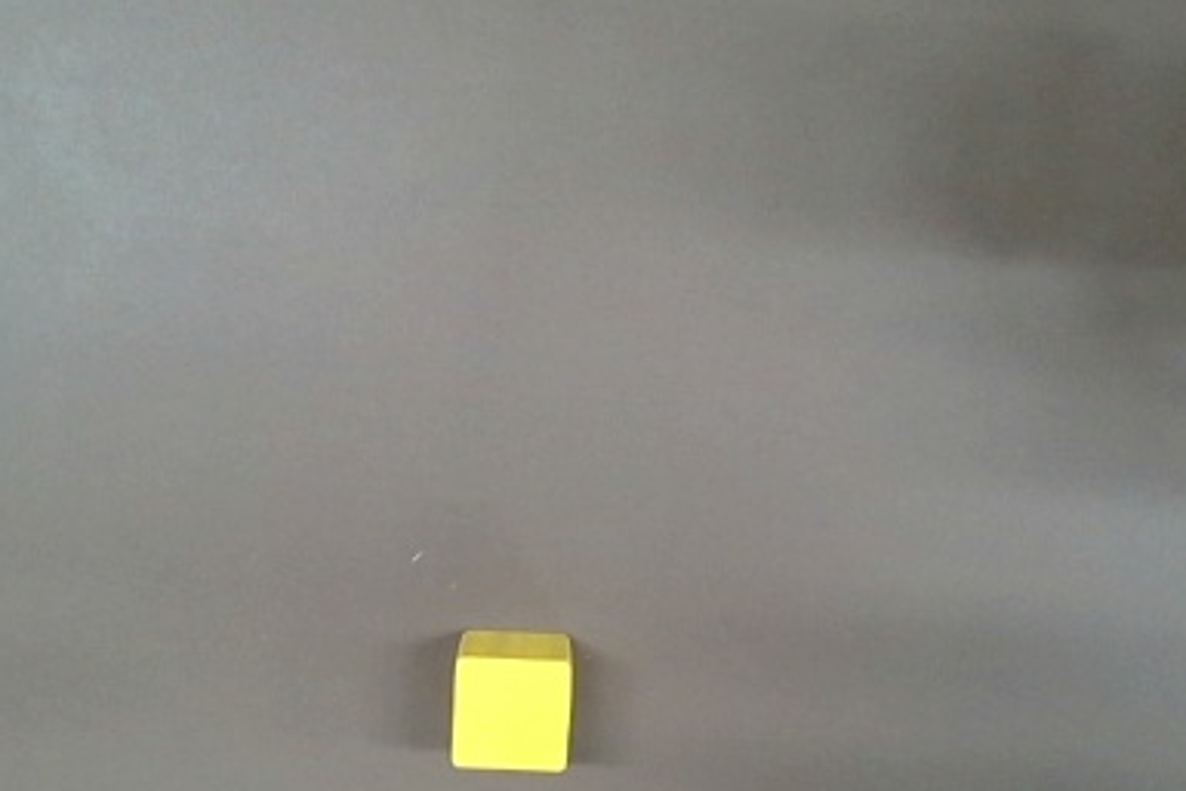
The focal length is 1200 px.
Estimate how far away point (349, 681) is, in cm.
54.9
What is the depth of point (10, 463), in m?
0.537
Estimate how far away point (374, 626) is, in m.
0.546
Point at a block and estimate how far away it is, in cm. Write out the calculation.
Position in the image: (512, 672)
Edge pixels: (454, 701), (571, 701)
Apparent size = 571 − 454 = 117 px
Physical size ≈ 4.9 cm
Distance = focal length × physical size ÷ apparent size = 1200 × 4.9 ÷ 117 = 50.3 cm
